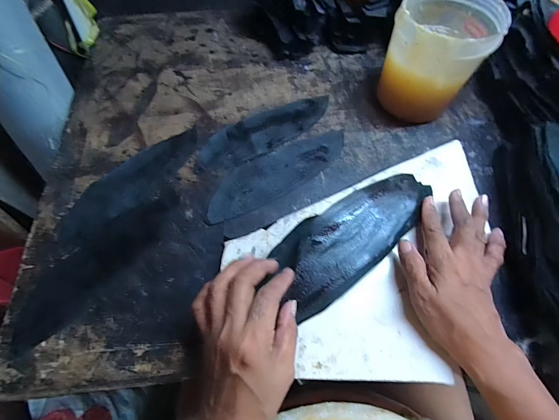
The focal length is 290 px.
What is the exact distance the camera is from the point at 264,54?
49.4cm

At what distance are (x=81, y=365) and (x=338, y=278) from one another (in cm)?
26.7

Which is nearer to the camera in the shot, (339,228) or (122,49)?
(339,228)

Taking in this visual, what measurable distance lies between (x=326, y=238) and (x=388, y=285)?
8.2 centimetres

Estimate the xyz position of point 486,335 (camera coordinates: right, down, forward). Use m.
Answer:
(0.175, 0.106, 0.244)

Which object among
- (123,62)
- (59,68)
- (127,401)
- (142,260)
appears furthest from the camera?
(127,401)

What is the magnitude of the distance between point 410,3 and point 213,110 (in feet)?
0.969

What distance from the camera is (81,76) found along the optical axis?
47.4 centimetres

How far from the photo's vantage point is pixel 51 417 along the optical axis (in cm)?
49.1

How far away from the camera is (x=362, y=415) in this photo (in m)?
0.259

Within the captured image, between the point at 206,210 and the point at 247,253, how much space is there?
87 millimetres

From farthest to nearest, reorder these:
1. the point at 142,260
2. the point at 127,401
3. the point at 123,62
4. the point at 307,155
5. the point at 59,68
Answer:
1. the point at 127,401
2. the point at 123,62
3. the point at 59,68
4. the point at 307,155
5. the point at 142,260

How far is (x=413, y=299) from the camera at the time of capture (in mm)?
271

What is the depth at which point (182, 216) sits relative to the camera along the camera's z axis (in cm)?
35.8

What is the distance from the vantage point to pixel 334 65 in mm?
482

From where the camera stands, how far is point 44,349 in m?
0.290

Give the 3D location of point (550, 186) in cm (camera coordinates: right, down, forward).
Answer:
(27.5, -2.3, 29.2)

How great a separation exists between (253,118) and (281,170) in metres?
0.103

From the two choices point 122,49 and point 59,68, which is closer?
point 59,68

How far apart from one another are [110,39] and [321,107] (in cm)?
40.4

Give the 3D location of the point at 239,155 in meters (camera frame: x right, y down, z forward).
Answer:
(-0.055, -0.075, 0.398)

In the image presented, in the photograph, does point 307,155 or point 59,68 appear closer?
point 307,155

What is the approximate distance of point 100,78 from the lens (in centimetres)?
47.2
